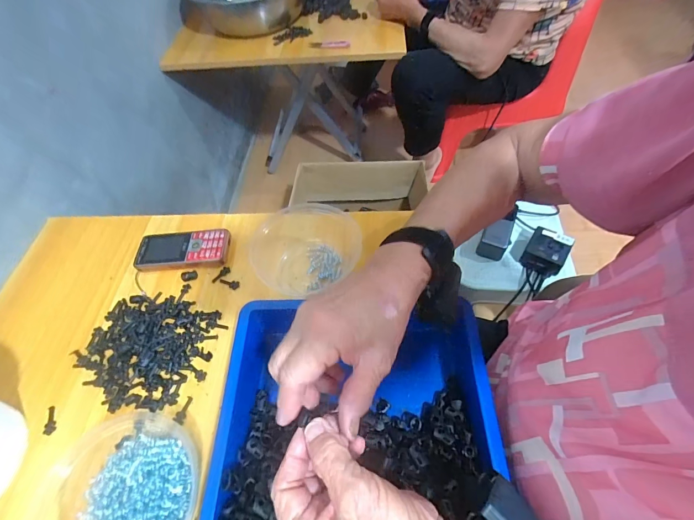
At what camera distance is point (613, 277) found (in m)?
0.28

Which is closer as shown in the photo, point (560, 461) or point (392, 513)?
point (392, 513)

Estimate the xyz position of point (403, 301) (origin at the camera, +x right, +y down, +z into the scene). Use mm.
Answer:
(44, 32, 271)

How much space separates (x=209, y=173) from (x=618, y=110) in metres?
1.09

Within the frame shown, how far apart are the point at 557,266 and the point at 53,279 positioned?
85.6 cm

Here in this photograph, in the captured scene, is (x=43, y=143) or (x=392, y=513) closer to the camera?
(x=392, y=513)

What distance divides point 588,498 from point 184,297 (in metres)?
0.46

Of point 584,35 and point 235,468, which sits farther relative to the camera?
point 584,35

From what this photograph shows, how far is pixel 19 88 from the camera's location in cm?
52.7

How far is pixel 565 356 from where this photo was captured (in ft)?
0.88

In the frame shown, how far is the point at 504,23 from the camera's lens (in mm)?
700

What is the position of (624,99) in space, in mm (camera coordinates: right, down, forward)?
(206, -120, 258)

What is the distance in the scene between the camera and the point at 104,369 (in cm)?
41.3

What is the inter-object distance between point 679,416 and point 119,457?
1.471 feet

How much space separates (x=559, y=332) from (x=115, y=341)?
48.8 cm

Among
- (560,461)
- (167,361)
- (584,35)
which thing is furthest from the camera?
(584,35)

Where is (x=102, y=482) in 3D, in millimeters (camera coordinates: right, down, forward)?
(-233, 212, 331)

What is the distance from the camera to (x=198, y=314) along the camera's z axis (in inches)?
17.66

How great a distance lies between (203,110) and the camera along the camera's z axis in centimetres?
108.4

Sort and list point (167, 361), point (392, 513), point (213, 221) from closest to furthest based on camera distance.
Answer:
point (392, 513)
point (167, 361)
point (213, 221)

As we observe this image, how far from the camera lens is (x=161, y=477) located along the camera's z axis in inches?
12.87

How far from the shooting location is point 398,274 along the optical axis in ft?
0.93

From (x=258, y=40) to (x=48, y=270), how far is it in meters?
0.71
